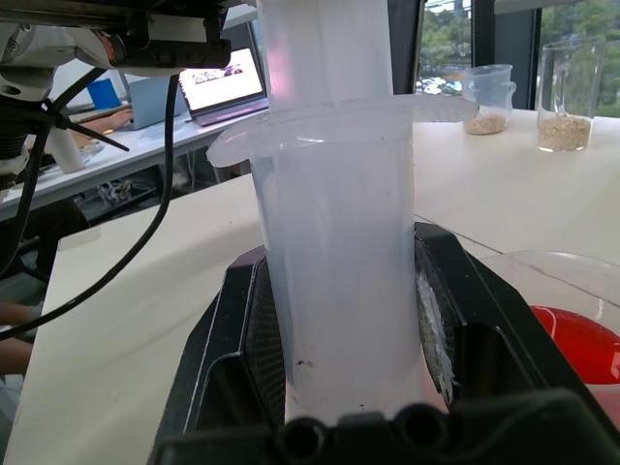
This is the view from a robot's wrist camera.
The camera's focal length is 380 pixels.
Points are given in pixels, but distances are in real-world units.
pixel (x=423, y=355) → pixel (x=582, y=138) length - 52.5 cm
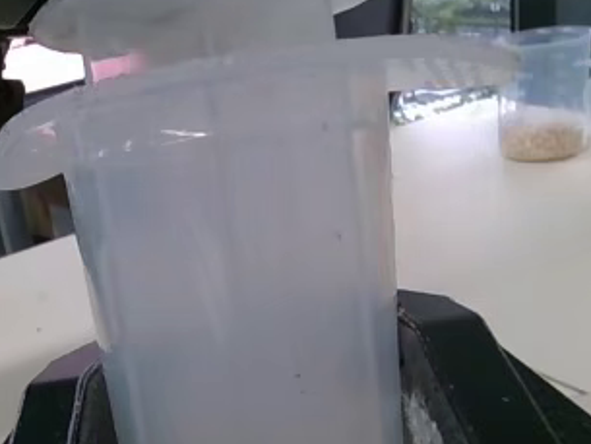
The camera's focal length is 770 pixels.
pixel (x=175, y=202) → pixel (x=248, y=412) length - 2.3 cm
